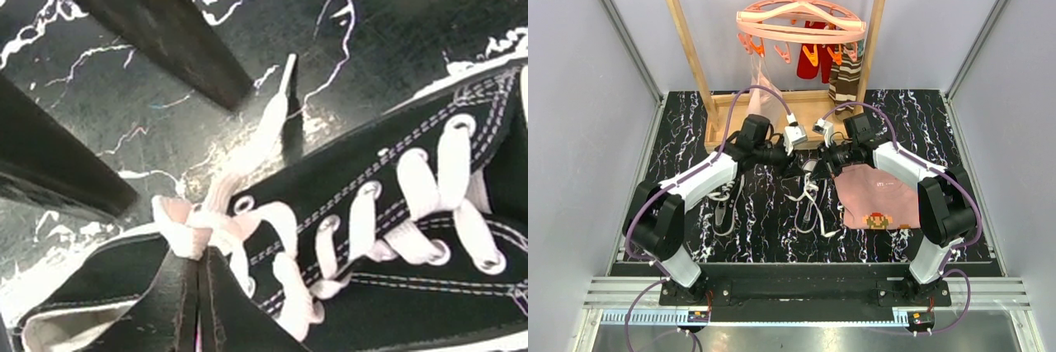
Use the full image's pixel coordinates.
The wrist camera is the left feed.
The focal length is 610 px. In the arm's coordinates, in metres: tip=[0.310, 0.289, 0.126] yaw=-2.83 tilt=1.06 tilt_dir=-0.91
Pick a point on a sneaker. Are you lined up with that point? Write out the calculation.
Sneaker: pixel (478, 221)
Spot straight below the gripper: (283, 252)
Error right in the picture ~ 0.056 m
Error up in the picture ~ 0.009 m
Picture right, in the arm's axes = (cos(yaw), sin(yaw)) = (cos(-2.83), sin(-2.83)) = (-0.952, -0.307)
Picture up, in the arm's axes = (-sin(yaw), cos(yaw)) = (0.307, -0.952)
Move = error right * picture right + error up * picture up = 0.056 * (-0.952, -0.307) + 0.009 * (0.307, -0.952) = (-0.051, -0.026) m
Target = tip + move = (0.310, 0.289) + (-0.051, -0.026) = (0.259, 0.263) m
Length of the move = sqrt((-0.051)**2 + (-0.026)**2) = 0.057 m
Lined up (within 0.02 m)? 0.057 >= 0.02, so no
